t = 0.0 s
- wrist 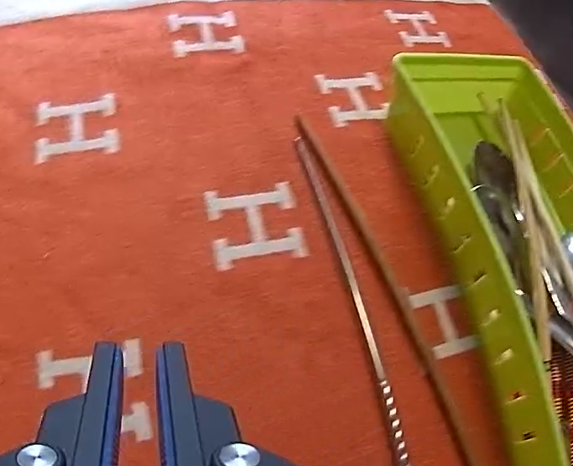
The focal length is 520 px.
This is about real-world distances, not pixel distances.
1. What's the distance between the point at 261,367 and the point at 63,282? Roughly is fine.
Just about 0.10 m.
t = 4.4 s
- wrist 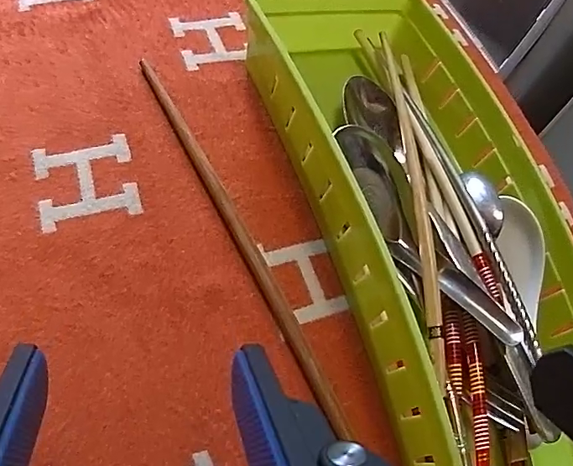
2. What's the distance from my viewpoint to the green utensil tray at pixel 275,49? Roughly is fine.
0.23 m or so.
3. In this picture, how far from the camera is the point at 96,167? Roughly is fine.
Roughly 0.22 m from the viewpoint.
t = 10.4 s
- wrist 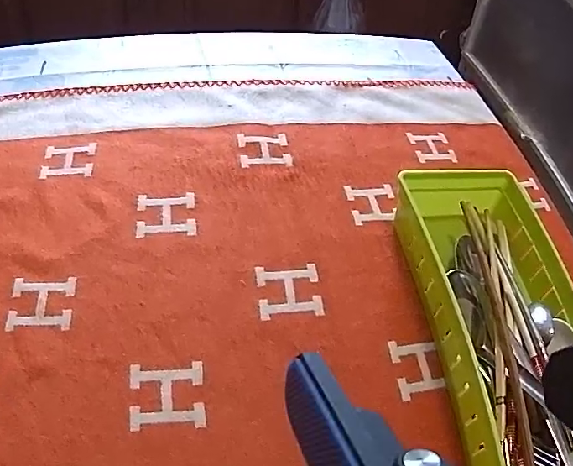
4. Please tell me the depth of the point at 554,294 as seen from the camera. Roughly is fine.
Its depth is about 0.37 m.
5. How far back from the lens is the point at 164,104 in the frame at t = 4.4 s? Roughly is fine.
I'd say 0.25 m.
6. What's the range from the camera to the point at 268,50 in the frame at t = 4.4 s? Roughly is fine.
About 0.24 m.
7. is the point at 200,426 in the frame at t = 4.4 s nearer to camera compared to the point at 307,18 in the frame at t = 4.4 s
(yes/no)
yes
